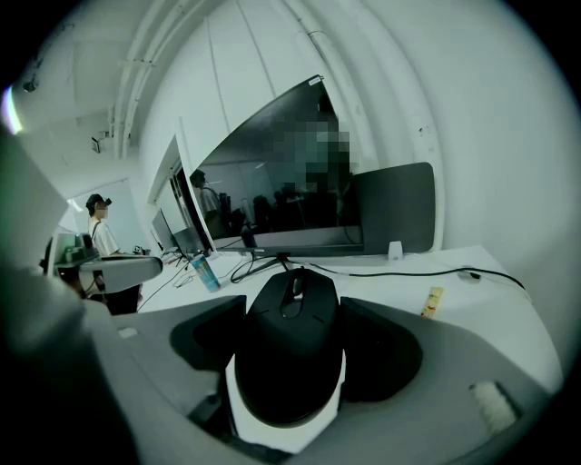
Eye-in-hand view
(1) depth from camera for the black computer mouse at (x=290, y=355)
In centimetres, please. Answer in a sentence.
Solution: From the lens, the black computer mouse at (x=290, y=355) is about 6.5 centimetres away.
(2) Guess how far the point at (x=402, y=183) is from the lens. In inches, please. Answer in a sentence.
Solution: In camera coordinates, the point at (x=402, y=183) has a depth of 10.4 inches.
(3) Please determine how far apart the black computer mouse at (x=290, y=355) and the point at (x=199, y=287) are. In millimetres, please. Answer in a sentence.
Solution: The estimated distance from the point at (x=199, y=287) to the black computer mouse at (x=290, y=355) is 642 millimetres.
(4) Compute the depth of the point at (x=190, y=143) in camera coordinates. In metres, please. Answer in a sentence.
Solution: Along the camera's viewing axis, the point at (x=190, y=143) is 0.744 metres out.
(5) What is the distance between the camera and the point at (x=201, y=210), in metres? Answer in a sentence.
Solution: The depth of the point at (x=201, y=210) is 0.540 metres.
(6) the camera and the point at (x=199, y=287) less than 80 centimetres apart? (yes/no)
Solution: Yes.
